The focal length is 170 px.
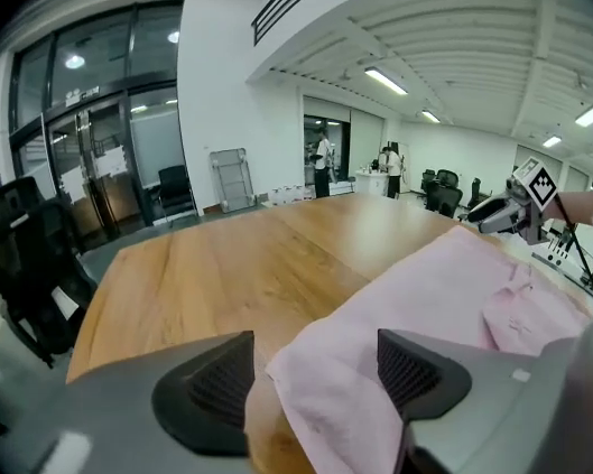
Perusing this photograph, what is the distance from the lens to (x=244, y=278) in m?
0.26

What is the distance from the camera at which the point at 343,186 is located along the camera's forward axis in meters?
4.71

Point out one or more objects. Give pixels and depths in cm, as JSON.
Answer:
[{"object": "cloth", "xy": [339, 406], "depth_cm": 9.4}]

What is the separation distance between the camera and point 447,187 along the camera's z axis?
1.60 meters

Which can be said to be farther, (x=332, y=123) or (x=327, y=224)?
(x=332, y=123)

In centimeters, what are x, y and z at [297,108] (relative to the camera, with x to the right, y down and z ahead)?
(-3.0, -278.7, 321.9)

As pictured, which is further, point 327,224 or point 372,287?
point 327,224

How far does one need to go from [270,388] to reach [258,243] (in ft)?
0.91

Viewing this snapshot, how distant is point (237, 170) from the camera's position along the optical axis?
3.03 m

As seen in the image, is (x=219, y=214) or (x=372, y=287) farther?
(x=219, y=214)

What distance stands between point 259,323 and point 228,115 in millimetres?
3544

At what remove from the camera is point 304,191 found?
391.4cm

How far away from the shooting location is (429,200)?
6.217 feet

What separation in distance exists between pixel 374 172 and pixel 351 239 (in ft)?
14.42

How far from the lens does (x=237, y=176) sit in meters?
3.06

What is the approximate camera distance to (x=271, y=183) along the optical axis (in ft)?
11.66

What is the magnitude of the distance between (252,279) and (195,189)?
10.641 ft

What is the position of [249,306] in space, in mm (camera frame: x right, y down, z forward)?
(-64, 91, 211)
